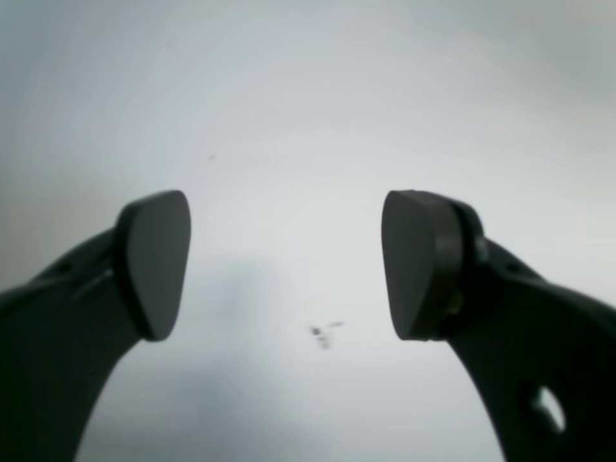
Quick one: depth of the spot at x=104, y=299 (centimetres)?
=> 7.3 centimetres
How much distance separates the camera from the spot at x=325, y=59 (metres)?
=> 0.229 metres
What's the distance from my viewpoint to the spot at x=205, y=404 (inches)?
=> 7.8 inches
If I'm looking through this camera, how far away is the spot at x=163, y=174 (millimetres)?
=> 235 millimetres
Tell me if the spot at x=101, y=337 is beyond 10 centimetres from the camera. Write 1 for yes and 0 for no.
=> 0
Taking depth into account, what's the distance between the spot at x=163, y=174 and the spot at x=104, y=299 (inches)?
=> 7.1 inches
